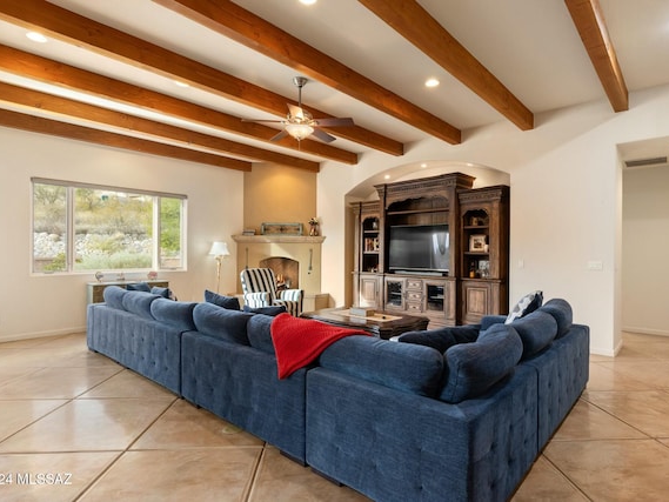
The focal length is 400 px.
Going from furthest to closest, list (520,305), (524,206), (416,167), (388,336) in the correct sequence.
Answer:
(416,167) > (524,206) > (388,336) > (520,305)

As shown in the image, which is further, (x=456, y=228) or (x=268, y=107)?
(x=456, y=228)

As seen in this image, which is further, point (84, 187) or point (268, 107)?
point (84, 187)

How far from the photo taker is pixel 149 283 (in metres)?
6.44

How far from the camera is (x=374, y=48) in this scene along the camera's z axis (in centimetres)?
358

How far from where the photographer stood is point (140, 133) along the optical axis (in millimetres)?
5585

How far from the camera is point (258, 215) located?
26.2ft

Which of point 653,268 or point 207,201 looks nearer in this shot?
point 653,268

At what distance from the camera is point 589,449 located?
8.11ft

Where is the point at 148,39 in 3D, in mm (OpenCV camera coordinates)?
(-1583, -1807, 3486)

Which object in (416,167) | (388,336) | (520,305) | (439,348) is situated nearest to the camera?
(439,348)

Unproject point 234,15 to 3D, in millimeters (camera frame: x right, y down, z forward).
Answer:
(-718, -1695, 2926)

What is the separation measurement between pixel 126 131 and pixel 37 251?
2.12 meters

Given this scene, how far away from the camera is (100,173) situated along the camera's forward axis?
6.22 meters

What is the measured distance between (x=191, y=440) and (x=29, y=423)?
122 cm

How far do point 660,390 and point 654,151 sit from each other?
298 cm

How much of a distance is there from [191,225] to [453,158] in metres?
4.60

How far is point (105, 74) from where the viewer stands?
166 inches

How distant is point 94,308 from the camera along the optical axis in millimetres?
4653

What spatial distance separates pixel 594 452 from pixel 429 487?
1.47m

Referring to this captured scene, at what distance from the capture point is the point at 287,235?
788 cm

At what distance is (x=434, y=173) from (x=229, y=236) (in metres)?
3.99

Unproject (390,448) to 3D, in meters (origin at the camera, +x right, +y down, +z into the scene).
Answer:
(0.25, 0.88, 1.79)
